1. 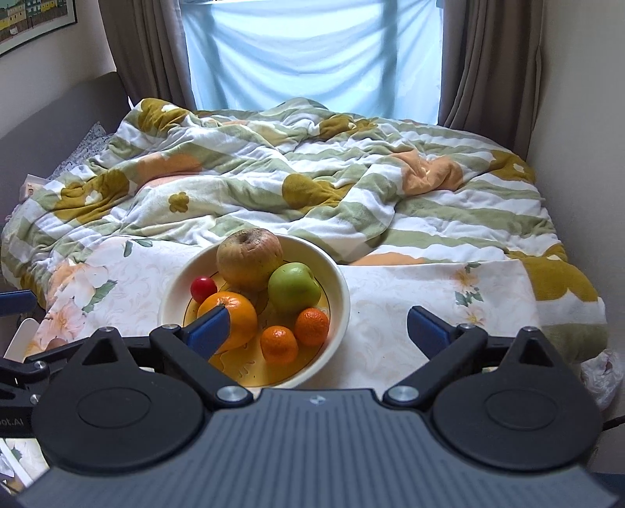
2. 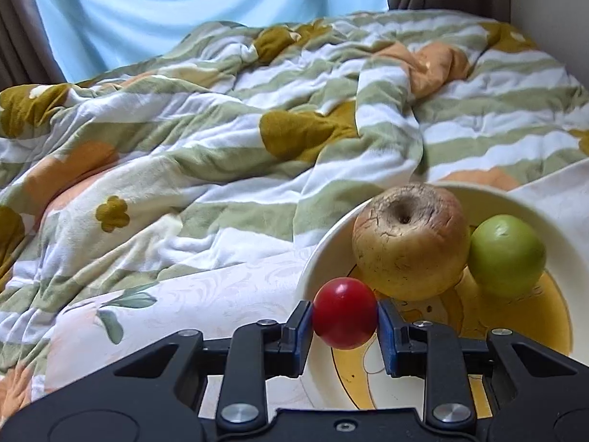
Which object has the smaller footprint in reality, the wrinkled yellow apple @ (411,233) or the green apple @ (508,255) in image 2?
green apple
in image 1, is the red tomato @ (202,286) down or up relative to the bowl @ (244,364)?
up
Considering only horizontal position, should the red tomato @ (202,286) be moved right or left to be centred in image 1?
right
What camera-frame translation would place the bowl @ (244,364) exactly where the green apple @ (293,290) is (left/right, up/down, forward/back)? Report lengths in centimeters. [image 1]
right: 4.8; up: 7.2; forward: 1.1
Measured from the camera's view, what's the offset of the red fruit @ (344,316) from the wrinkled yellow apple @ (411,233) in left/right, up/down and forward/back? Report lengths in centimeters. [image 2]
left: 3.5; down: 2.9; back: 6.0
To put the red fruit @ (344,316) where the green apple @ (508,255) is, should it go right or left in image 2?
right
